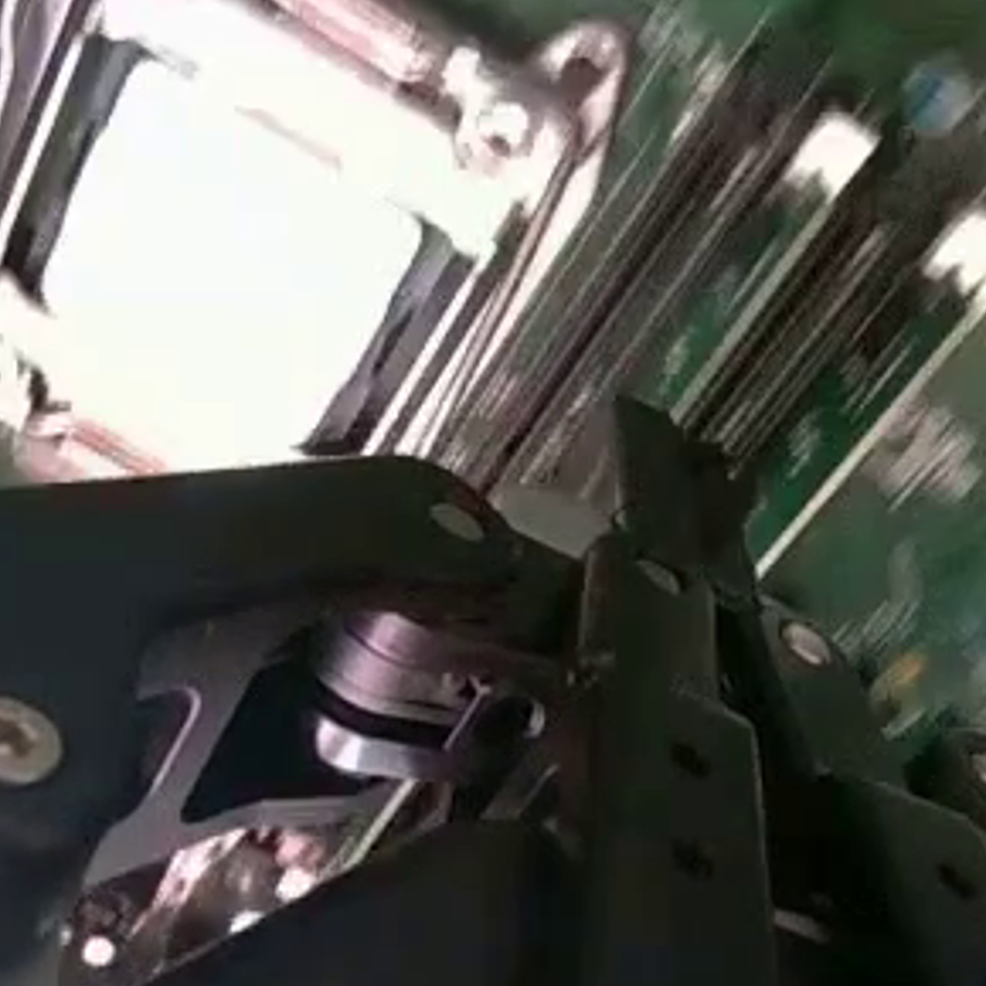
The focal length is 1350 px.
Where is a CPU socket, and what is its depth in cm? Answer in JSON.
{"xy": [270, 209], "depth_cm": 17.9}
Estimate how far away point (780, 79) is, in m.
0.17
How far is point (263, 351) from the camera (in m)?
0.19
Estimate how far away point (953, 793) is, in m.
0.12
